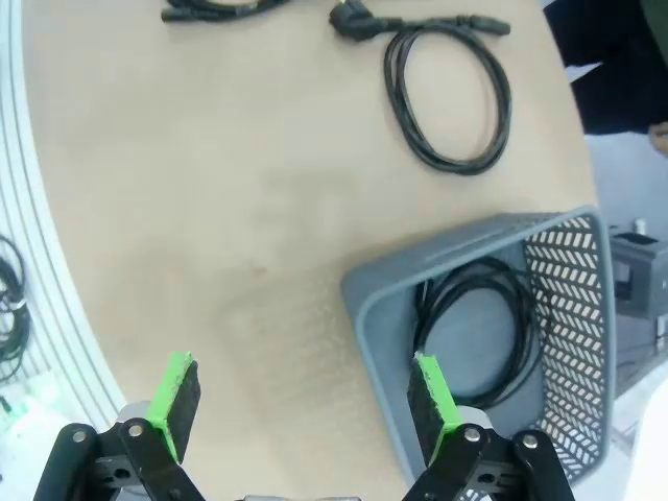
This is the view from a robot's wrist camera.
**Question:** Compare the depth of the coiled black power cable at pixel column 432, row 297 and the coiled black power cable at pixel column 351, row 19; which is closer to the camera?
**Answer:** The nearer one is the coiled black power cable at pixel column 351, row 19.

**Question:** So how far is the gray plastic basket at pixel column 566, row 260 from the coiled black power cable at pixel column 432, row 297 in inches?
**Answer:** About 5.4 inches.

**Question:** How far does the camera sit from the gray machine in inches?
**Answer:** Approximately 41.1 inches.

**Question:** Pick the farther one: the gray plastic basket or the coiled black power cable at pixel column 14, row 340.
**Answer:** The coiled black power cable is the farther one.

